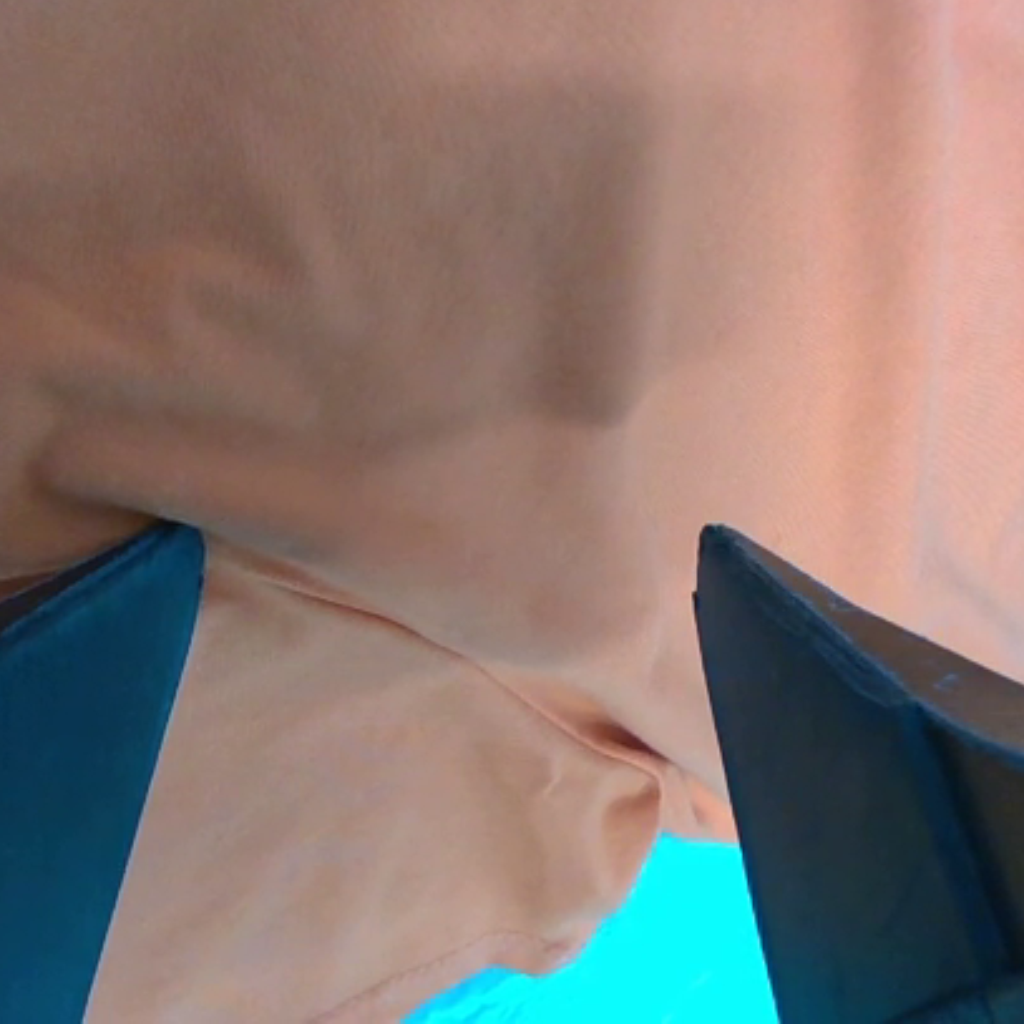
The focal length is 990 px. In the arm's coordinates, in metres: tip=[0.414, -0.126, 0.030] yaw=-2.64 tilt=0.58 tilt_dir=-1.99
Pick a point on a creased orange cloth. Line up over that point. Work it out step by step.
Creased orange cloth: at (456, 207)
Where the gripper would land: (386, 476)
Error right in the picture ~ 0.012 m
Error up in the picture ~ 0.045 m
Picture right, in the arm's axes = (cos(yaw), sin(yaw)) = (cos(-2.64), sin(-2.64)) = (-0.877, -0.481)
Picture up, in the arm's axes = (-sin(yaw), cos(yaw)) = (0.481, -0.877)
Move = error right * picture right + error up * picture up = 0.012 * (-0.877, -0.481) + 0.045 * (0.481, -0.877) = (0.011, -0.045) m
Goal = tip + move = (0.414, -0.126) + (0.011, -0.045) = (0.425, -0.171) m
Length of the move = sqrt(0.011**2 + (-0.045)**2) = 0.046 m
Lined up before the move (within 0.02 m)? 0.046 >= 0.02, so no
